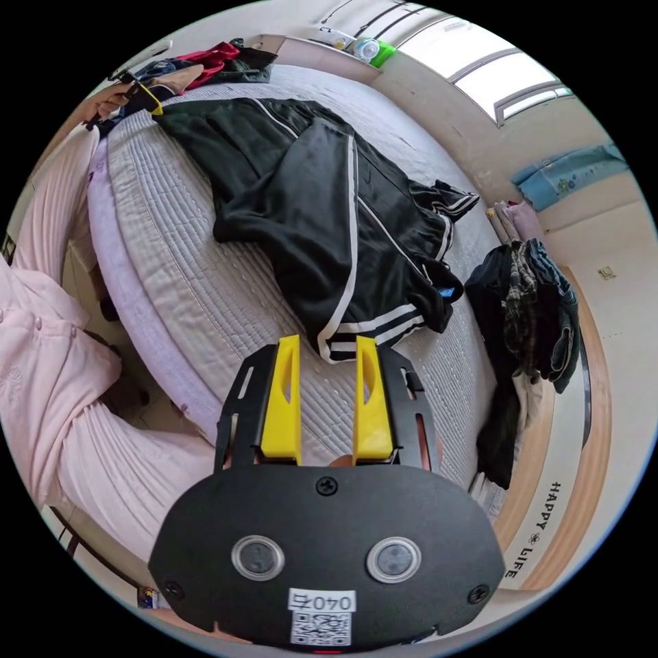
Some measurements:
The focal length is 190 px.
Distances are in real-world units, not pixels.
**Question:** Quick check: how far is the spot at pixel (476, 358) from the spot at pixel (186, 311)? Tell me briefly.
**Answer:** ~0.586 m

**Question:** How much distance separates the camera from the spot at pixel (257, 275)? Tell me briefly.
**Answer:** 0.195 m from the camera.

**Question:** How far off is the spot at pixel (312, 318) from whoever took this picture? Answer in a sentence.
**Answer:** I'd say 0.189 m.

